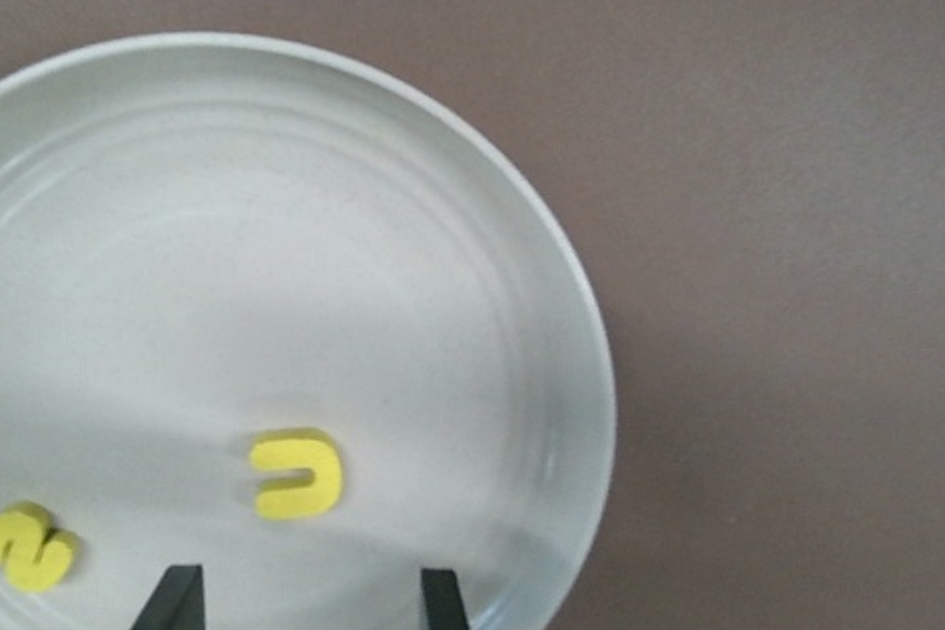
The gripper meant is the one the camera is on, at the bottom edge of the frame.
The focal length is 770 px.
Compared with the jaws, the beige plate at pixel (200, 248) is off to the left.
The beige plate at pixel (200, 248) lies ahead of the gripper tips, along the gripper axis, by 0.04 m.
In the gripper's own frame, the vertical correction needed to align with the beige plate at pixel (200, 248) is 0.08 m up.
